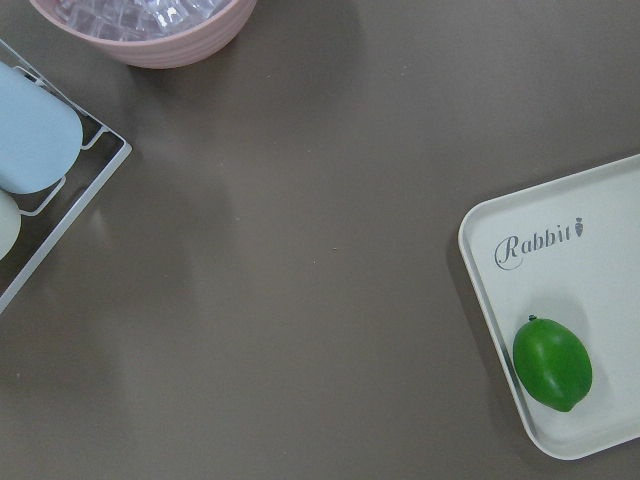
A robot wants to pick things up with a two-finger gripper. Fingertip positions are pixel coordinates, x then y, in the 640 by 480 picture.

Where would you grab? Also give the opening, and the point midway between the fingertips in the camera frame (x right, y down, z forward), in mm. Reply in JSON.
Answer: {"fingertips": [[535, 306], [542, 417]], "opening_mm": 88, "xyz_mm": [178, 96, 379]}

